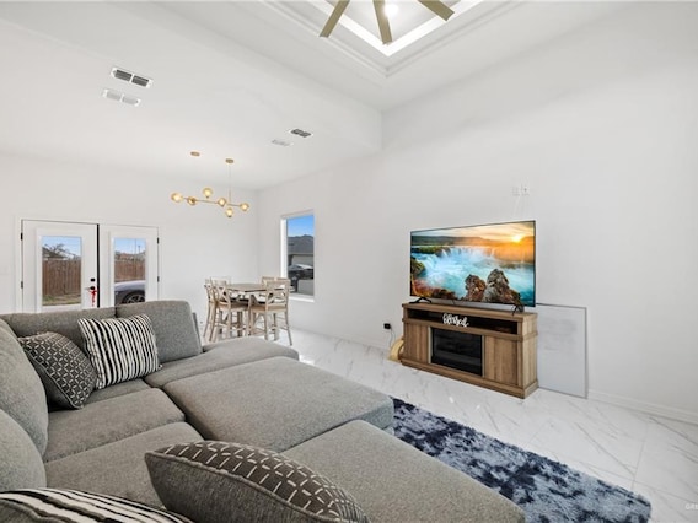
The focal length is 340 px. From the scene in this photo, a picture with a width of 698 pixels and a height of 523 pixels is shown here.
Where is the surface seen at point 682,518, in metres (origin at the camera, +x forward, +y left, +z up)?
(1.49, -1.52, -1.17)

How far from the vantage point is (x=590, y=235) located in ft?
9.19

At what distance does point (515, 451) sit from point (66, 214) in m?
6.47

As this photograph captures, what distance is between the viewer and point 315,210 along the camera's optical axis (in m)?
5.82

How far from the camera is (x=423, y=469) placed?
115 cm

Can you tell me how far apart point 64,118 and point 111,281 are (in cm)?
277

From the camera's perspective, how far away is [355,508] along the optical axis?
0.64 meters

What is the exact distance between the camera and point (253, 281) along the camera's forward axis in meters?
7.42

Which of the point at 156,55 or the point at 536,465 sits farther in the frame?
the point at 156,55

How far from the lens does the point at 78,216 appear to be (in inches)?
213

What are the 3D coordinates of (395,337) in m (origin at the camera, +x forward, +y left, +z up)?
(4.39, -0.61, -0.98)

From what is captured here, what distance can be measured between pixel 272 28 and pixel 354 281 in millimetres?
3170

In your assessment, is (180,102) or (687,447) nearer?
(687,447)

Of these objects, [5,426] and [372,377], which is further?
[372,377]

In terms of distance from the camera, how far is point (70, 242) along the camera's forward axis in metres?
5.37

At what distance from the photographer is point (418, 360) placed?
3622 mm

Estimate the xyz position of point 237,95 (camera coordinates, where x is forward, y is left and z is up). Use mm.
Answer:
(3285, 1049, 1582)

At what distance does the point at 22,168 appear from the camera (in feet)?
16.4

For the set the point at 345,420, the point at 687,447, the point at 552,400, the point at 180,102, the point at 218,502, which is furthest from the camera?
the point at 180,102

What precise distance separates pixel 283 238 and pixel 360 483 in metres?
5.90

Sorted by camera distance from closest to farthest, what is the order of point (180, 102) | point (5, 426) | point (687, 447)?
point (5, 426)
point (687, 447)
point (180, 102)

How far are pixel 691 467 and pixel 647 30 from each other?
3072 millimetres

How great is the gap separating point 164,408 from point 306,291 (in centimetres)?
451
